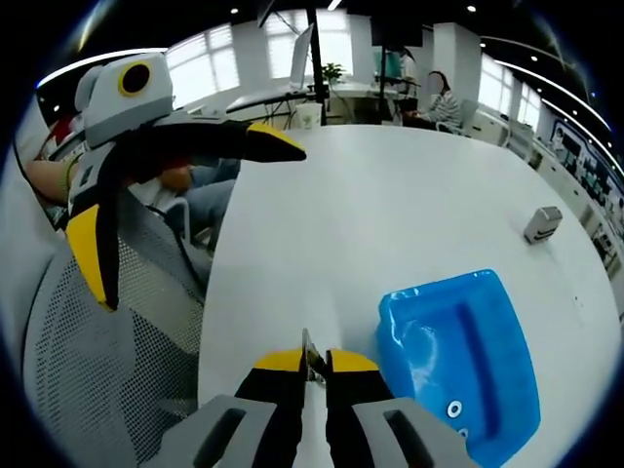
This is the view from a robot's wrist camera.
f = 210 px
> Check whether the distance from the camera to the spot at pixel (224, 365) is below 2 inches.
No.
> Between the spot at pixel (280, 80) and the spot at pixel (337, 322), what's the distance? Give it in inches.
Around 168.3 inches.
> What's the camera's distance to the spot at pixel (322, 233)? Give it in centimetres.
Its depth is about 24.5 centimetres.
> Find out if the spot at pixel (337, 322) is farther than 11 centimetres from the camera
Yes.
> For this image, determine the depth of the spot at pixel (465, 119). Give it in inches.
I'd say 50.5 inches.
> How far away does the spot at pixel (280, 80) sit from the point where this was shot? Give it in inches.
I'd say 112.2 inches.
